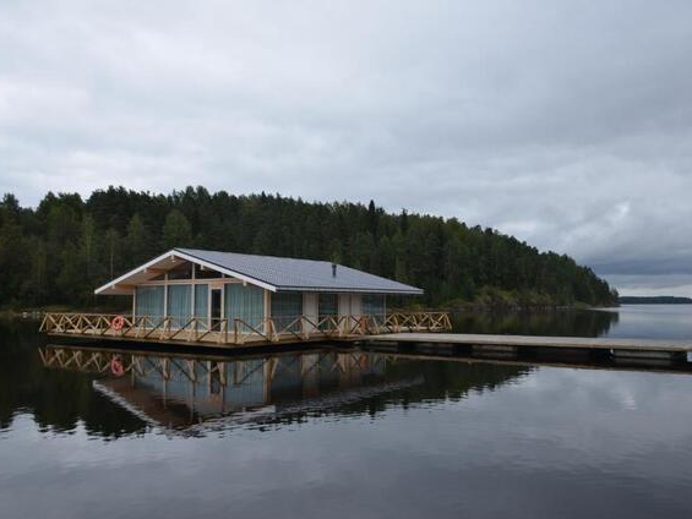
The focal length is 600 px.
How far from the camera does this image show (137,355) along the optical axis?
24.5 m

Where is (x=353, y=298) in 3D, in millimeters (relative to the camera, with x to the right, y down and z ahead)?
(374, 1920, 29671)

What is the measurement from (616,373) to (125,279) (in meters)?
21.9

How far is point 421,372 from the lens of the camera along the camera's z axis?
1945 centimetres

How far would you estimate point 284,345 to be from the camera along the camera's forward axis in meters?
25.8

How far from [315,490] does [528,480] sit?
3130 millimetres

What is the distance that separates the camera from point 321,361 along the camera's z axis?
21980mm

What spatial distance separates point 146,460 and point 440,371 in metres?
11.9

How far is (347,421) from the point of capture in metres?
12.3

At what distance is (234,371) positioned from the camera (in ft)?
63.8

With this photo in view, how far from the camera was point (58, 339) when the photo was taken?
3257 cm

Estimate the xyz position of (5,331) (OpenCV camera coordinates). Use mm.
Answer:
(-23162, 4884, 41251)

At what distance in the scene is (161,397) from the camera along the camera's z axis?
15.2m

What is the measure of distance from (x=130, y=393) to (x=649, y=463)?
1220cm

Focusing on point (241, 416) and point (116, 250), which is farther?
point (116, 250)

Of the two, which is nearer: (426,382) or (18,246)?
(426,382)

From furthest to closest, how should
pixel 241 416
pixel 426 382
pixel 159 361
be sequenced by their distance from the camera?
pixel 159 361 → pixel 426 382 → pixel 241 416

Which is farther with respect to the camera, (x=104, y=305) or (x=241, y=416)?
(x=104, y=305)

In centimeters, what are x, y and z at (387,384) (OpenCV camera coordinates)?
(118, 356, 1690)

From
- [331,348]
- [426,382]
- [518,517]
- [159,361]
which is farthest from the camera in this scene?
[331,348]

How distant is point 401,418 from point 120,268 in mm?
68578

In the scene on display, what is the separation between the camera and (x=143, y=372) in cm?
1955

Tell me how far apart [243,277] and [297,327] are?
377 cm
